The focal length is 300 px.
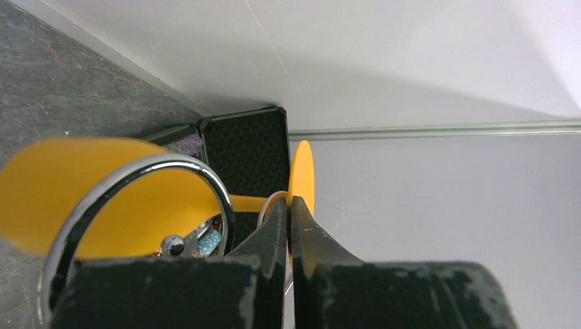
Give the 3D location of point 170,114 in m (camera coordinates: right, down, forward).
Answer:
(-0.244, -0.101, 0.579)

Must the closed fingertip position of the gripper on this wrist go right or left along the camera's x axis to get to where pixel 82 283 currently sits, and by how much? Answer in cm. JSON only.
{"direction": "left", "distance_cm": 2.2}

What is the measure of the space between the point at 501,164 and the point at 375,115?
0.363 meters

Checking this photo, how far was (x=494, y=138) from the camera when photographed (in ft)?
2.586

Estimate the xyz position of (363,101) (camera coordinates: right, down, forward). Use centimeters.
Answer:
(15.3, -14.4, 66.3)

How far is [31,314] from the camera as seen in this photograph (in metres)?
0.338

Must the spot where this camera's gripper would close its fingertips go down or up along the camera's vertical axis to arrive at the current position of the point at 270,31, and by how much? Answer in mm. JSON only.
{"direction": "up", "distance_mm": 210}

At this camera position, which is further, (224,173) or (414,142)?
(414,142)

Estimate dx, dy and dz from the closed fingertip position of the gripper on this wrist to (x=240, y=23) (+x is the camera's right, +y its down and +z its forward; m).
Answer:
(-0.074, -0.213, 0.255)

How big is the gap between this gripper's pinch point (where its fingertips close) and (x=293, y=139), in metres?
0.765

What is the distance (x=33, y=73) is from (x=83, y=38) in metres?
0.099

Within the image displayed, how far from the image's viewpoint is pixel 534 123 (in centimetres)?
75.3

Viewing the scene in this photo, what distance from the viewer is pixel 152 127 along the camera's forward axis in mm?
530

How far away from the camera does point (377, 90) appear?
0.608 m

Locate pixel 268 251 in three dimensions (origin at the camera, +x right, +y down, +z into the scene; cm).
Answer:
(-0.7, 2.4, 8.2)

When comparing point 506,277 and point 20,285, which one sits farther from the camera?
point 506,277

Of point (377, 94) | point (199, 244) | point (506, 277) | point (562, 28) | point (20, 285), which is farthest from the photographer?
point (506, 277)

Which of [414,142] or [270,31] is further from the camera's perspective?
[414,142]

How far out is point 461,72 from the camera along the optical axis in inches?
20.72

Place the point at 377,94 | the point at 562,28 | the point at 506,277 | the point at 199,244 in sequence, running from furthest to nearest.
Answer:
the point at 506,277
the point at 377,94
the point at 199,244
the point at 562,28

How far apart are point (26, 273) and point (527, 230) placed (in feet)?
3.200

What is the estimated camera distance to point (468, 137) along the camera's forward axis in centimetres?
80.5

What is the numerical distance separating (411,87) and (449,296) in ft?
2.041

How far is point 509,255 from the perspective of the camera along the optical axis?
0.735 m

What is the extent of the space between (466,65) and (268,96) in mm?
383

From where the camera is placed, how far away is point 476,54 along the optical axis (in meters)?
0.467

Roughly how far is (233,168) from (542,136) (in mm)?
791
